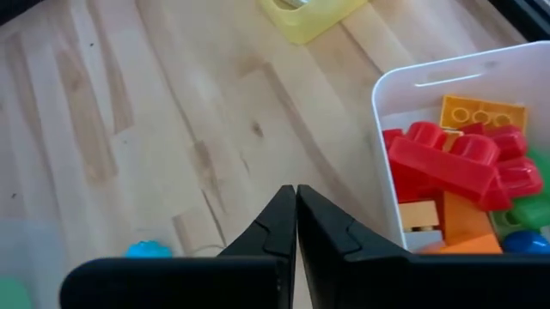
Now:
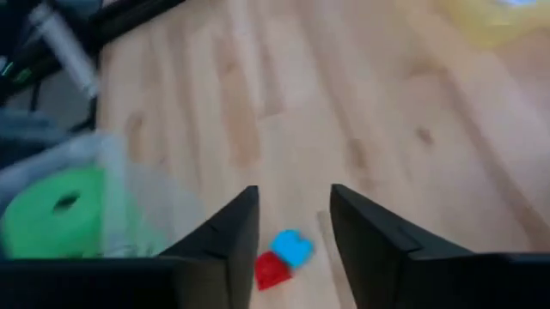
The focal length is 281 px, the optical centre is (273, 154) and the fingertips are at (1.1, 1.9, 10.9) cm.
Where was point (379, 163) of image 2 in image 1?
[222, 161]
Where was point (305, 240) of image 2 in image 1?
[159, 247]
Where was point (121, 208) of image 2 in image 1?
out of view
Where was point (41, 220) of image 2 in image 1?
out of view
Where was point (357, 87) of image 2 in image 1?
[198, 89]
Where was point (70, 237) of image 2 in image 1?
out of view
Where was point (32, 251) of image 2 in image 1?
out of view
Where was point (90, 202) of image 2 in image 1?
out of view
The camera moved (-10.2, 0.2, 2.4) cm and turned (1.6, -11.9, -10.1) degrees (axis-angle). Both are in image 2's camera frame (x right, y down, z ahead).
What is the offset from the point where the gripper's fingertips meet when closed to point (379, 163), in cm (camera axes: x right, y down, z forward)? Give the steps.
Same point in image 1: (222, 161)
Lens distortion: small
With the camera's turn undone = (222, 161) rotated by (-1.6, 11.9, 10.1) degrees = (279, 165)
Shift in x = 279 - 379 = -100 px
Pixels from centre = 279 - 273 = 6 px
Depth = (focal length * move right - pixels from centre * move ahead) / shift = (281 * (-10.2) - 6 * 2.4) / (-100) = (-2866.2 - 14.4) / (-100) = -2880.6 / (-100) = 28.8 cm
Right of the camera = (x - centre x) * depth / focal length = (379 - 273) * 28.8 / 281 = 10.9 cm
Down from the camera = (y - centre y) * depth / focal length = (163 - 154) * 28.8 / 281 = 0.9 cm
Offset = (right, down, depth) - fingertips = (10.9, 0.9, 28.8) - (1.1, 1.9, 10.9) = (9.8, -1.0, 17.9) cm
Between the fingers? no
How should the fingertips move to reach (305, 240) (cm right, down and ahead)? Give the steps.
Same point in image 1: (159, 247)
Lens distortion: small
With the camera's turn undone = (159, 247) rotated by (-1.6, 11.9, 10.1) degrees = (208, 234)
Shift in x = 208 - 305 = -97 px
Pixels from centre = 208 - 273 = -65 px
Depth = (focal length * move right - pixels from centre * move ahead) / shift = (281 * (-10.2) - (-65) * 2.4) / (-97) = (-2866.2 - (-156)) / (-97) = -2710.2 / (-97) = 27.9 cm
Right of the camera = (x - centre x) * depth / focal length = (305 - 273) * 27.9 / 281 = 3.2 cm
Down from the camera = (y - centre y) * depth / focal length = (240 - 154) * 27.9 / 281 = 8.5 cm
Offset = (right, down, depth) - fingertips = (3.2, 8.5, 27.9) - (1.1, 1.9, 10.9) = (2.1, 6.6, 17.0) cm
Between the fingers? no
